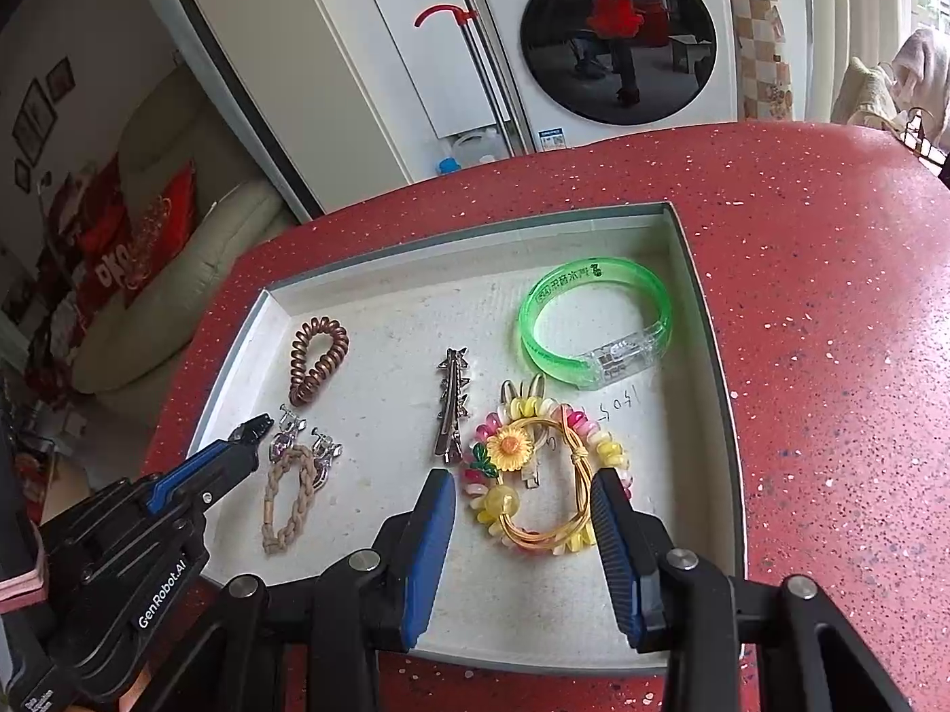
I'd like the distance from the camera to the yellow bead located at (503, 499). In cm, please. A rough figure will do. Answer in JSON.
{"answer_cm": 15}

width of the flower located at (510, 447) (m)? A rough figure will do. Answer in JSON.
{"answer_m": 0.02}

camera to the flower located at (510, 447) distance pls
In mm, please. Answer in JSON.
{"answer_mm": 163}

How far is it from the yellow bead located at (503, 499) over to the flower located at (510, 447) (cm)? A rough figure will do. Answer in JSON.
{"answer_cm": 2}

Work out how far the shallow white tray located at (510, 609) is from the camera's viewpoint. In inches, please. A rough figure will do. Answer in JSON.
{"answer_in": 6}

